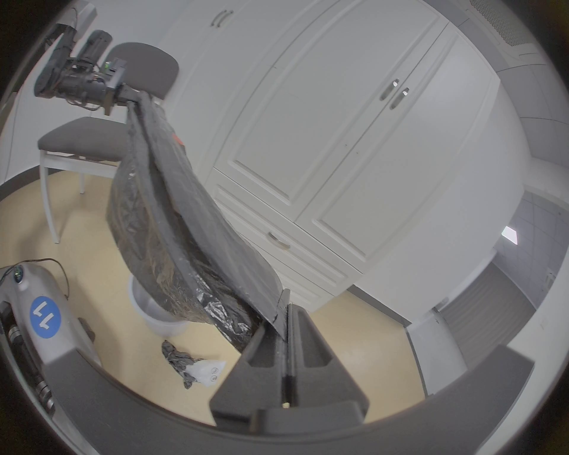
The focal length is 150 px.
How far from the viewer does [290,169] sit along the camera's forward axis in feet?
1.705

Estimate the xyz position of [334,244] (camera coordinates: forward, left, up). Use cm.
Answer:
(59.8, -19.9, -6.5)

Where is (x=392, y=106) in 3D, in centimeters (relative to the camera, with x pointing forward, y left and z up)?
(35.9, -36.0, 40.8)

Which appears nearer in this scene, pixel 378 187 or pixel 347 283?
pixel 378 187

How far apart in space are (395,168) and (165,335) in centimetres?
95.2

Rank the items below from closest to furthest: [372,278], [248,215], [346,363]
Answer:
[248,215] → [346,363] → [372,278]

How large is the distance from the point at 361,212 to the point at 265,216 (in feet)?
1.208

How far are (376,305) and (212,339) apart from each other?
61.27 inches

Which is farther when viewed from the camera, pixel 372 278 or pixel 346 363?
pixel 372 278

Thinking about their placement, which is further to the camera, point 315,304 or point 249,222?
point 315,304

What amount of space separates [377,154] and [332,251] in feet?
1.321

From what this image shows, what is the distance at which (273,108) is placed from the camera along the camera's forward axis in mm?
443

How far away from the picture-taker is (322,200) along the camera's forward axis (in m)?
0.540

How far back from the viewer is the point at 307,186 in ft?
1.746

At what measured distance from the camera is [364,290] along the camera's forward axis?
1.302 metres

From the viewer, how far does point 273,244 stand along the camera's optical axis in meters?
0.648

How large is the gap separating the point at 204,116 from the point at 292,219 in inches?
21.64

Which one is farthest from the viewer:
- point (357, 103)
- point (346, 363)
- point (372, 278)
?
point (372, 278)

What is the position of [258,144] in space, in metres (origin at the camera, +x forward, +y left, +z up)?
(0.502, 0.094, 0.300)

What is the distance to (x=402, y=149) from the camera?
16.19 inches

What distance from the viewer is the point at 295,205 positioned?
56.7 cm

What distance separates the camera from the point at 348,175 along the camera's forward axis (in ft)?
1.603

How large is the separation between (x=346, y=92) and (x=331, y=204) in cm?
39.6
